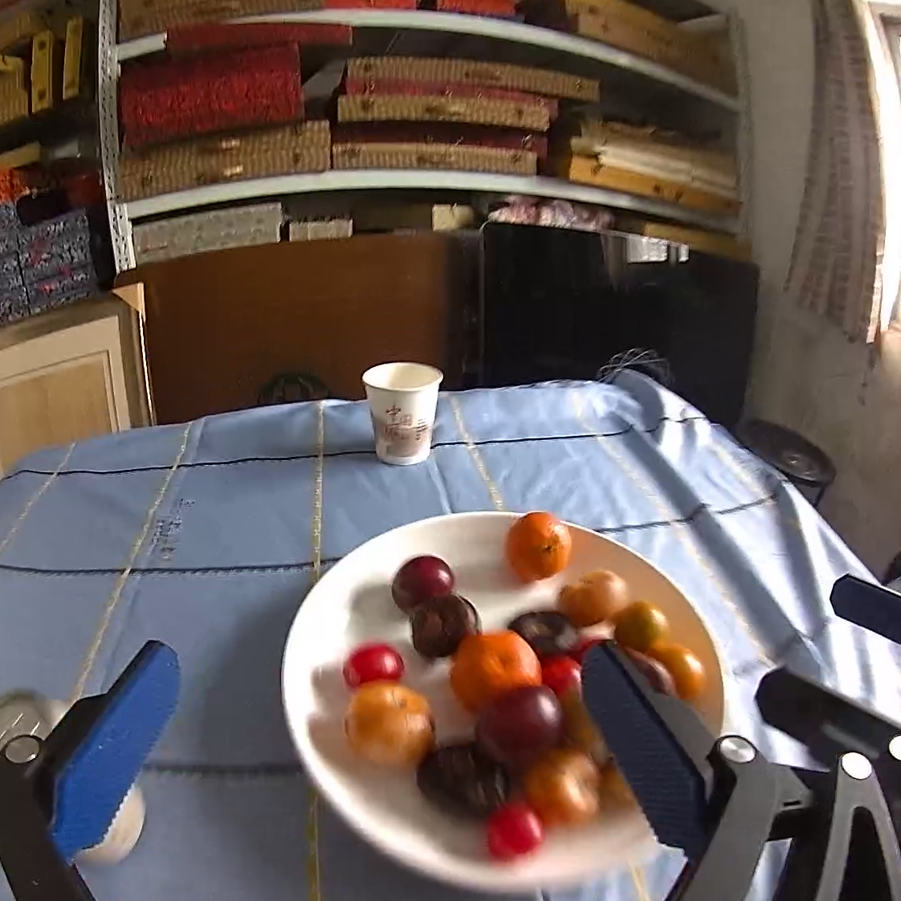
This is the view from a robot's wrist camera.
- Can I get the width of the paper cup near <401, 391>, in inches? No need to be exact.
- I'd estimate 2 in.
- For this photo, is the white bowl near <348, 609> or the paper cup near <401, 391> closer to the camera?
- The closer one is the white bowl.
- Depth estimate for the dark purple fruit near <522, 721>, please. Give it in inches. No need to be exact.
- Depth: 7 in.
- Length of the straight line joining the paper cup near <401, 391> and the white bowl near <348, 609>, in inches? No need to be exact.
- That's roughly 8 in.
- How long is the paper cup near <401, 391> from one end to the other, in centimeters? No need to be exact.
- Estimated 10 cm.
